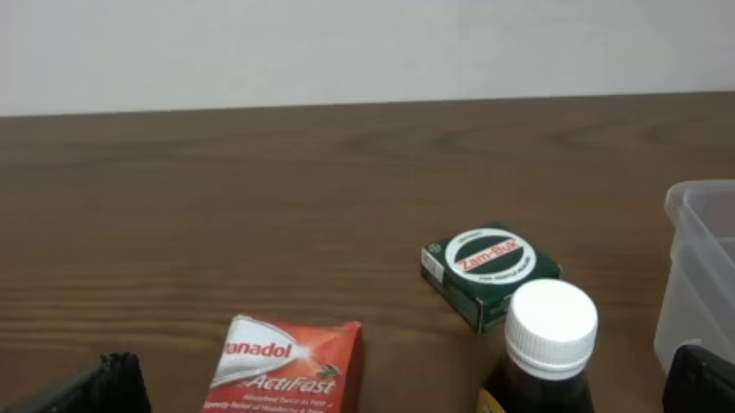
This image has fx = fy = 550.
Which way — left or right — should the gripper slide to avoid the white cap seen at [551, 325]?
Left

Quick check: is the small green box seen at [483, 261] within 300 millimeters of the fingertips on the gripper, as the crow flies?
Yes

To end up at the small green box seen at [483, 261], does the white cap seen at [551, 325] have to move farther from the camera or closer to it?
Farther

